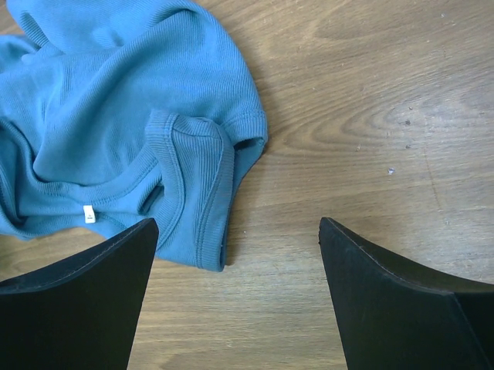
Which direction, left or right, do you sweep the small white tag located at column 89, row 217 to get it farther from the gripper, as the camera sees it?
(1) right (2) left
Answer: (2) left
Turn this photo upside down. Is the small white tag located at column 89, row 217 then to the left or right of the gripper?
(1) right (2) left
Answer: (1) right
